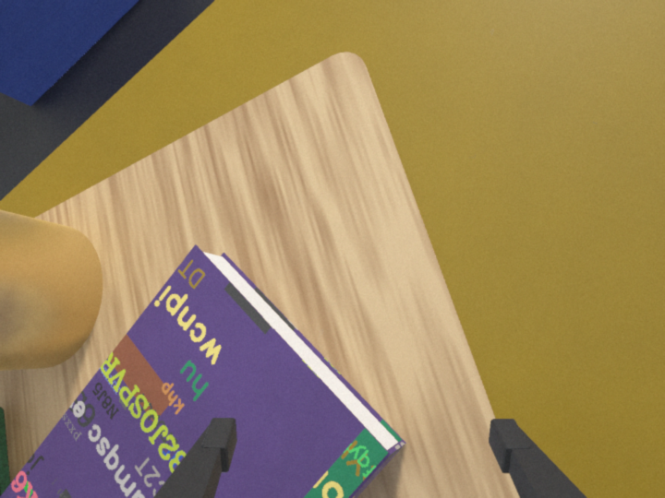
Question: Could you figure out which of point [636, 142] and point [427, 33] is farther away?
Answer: point [427, 33]

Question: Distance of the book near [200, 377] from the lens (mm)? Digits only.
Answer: 227

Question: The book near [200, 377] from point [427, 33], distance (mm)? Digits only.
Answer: 194

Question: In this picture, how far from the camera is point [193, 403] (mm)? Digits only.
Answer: 226

